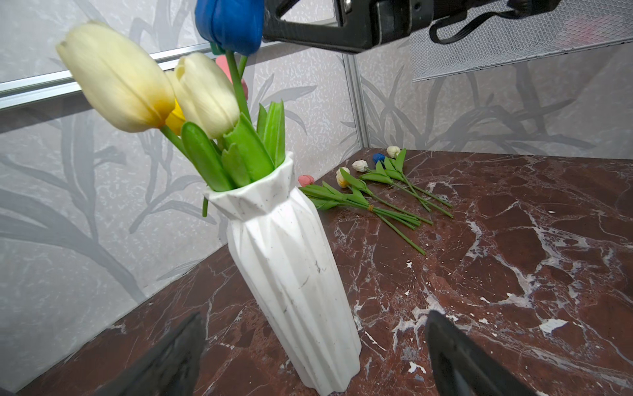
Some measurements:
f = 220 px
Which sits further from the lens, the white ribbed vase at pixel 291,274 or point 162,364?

the white ribbed vase at pixel 291,274

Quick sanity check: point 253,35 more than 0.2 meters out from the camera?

no

